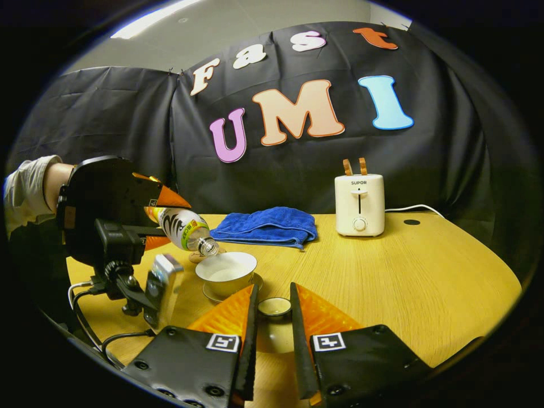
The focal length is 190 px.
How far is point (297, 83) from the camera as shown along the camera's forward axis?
0.630 metres

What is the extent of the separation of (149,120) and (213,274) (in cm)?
137.6

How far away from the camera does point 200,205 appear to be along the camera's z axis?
1.079m

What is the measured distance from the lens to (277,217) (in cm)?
52.0

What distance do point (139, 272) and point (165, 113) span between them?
132.7 cm

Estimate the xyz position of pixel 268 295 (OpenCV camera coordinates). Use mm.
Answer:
(-6, 153, 236)

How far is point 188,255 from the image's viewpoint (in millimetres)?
408

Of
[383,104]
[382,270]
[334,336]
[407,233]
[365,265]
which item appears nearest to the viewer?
[334,336]

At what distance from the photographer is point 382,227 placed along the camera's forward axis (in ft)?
1.219

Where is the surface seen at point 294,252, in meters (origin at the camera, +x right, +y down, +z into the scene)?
(0.050, 0.120, 0.382)

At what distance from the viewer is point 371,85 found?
18.75 inches

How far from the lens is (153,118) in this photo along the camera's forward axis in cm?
98.7

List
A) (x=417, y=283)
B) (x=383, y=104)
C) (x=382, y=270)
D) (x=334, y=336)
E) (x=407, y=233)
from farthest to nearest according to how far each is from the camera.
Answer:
(x=383, y=104) → (x=407, y=233) → (x=382, y=270) → (x=417, y=283) → (x=334, y=336)

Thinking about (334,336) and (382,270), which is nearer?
(334,336)

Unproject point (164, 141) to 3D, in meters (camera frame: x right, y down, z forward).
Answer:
(-0.793, -0.520, 1.082)

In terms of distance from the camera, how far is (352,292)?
8.18 inches

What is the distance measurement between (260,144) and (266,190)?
0.243 metres

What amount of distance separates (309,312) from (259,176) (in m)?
0.775

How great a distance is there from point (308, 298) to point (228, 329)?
0.210ft

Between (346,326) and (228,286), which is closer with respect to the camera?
(346,326)

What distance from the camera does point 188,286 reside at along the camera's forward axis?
265 mm

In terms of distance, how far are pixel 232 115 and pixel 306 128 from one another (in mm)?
415

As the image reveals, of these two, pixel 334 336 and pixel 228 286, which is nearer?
pixel 334 336
